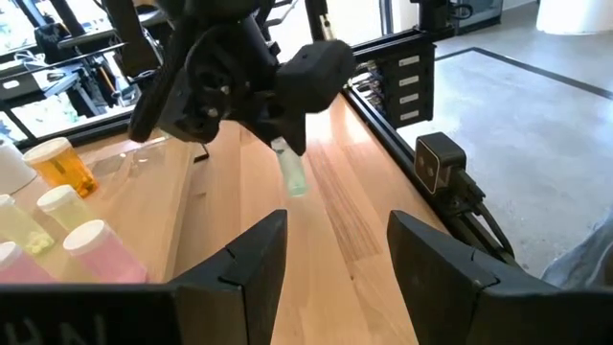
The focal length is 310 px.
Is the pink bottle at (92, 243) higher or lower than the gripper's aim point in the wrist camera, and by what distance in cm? Down: 5.9 centimetres
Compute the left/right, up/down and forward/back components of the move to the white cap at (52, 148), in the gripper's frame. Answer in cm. Left: 30.4 centimetres; down: 3.5 centimetres; forward: 24.2 centimetres
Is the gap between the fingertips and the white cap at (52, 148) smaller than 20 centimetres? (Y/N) N
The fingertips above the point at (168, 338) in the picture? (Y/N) Y
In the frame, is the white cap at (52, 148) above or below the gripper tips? Above
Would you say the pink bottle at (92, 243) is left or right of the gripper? Left
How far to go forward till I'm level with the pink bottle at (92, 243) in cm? Approx. 8.2 centimetres
